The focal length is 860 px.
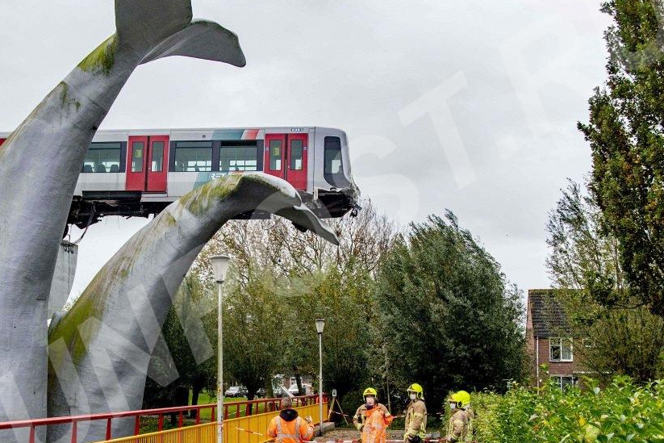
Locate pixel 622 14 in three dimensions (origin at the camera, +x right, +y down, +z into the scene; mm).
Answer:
(6021, -4285, 18198)

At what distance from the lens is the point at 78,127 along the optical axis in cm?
1363

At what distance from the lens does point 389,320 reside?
104ft

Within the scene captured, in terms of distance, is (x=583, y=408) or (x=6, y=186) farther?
(x=6, y=186)

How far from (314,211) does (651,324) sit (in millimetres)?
13967

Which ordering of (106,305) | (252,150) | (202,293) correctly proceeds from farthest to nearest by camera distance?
1. (202,293)
2. (252,150)
3. (106,305)

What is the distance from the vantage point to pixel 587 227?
36894mm

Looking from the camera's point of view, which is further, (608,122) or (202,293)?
(202,293)

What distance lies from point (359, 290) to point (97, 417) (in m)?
27.6

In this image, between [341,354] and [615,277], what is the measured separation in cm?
1134

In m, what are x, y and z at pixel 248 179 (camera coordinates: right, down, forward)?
(-1.56, -0.78, 15.90)

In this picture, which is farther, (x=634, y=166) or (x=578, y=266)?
(x=578, y=266)

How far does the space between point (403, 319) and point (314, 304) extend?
255 inches

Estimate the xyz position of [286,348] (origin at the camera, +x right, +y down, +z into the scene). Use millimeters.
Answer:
(-1803, 4955, 33350)

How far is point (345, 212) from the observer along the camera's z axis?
97.7 ft

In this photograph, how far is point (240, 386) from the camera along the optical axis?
34.2 m

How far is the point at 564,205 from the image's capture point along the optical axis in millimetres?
38042

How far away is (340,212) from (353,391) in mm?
10908

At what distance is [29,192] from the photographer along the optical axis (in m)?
13.2

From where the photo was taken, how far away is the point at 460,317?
1182 inches

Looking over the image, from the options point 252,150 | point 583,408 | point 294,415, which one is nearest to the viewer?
point 583,408

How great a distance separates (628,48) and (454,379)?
15092mm

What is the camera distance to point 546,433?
561 centimetres
